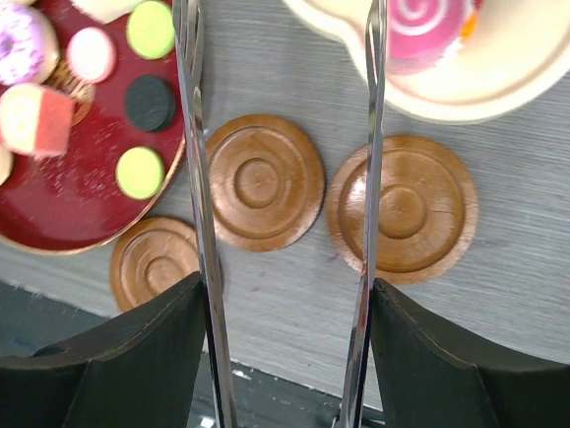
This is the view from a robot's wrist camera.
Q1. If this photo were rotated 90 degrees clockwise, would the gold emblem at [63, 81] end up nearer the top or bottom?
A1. top

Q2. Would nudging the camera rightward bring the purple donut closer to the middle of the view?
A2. no

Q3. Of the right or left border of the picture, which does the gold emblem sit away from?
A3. right

